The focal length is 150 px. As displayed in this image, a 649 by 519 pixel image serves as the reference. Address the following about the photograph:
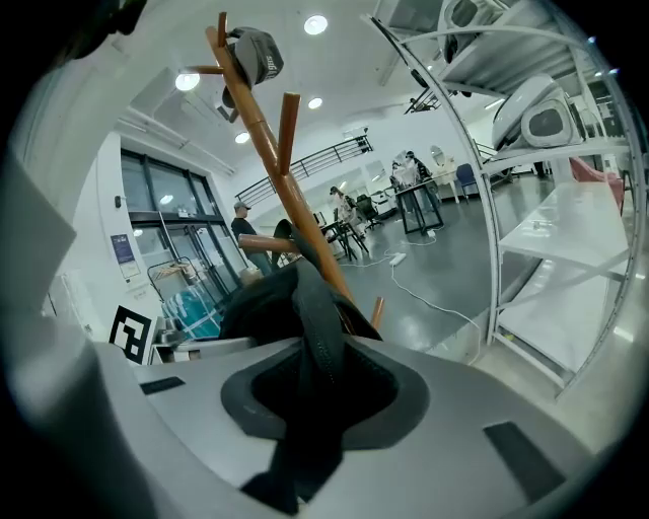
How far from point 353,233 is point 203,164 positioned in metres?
5.421

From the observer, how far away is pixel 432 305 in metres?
0.894

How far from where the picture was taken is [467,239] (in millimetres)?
1337

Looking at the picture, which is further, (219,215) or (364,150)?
(364,150)

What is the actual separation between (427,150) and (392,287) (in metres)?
4.084

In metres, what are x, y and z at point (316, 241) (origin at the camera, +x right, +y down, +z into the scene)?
(-0.015, -0.024, 0.203)

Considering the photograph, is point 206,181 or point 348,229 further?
point 206,181

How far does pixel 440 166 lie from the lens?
9.520ft

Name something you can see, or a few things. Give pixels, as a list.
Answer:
- cap (255,52)

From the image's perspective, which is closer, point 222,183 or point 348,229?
point 348,229

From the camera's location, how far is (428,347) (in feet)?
2.152

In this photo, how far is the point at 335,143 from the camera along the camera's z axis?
5.058m

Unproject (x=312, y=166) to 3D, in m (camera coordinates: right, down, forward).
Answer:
(-0.572, -3.573, 5.290)

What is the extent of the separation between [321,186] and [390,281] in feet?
16.689

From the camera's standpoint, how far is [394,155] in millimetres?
4135

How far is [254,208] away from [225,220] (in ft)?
4.133

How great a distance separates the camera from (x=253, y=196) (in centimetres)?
526.3

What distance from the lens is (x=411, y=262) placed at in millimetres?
1586
